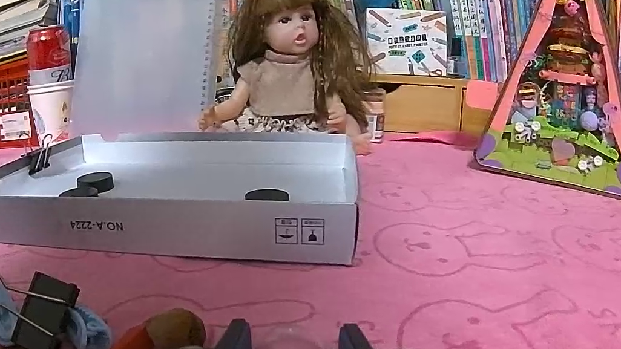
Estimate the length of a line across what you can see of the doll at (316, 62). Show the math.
Real size ~ 17.8 cm
Opposite edges: (229, 49), (365, 70)
Apparent size = sqrt((365 - 229)**2 + (70 - 49)**2) = 138 px
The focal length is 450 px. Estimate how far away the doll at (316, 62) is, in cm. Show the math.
Distance from the camera = focal length * real size / apparent size = 450 * 17.8 / 138 = 58.0 cm
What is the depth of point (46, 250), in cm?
25.8
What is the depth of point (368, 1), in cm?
58.6
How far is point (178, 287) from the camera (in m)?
0.227
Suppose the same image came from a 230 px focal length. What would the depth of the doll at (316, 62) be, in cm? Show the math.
Distance from the camera = focal length * real size / apparent size = 230 * 17.8 / 138 = 29.7 cm
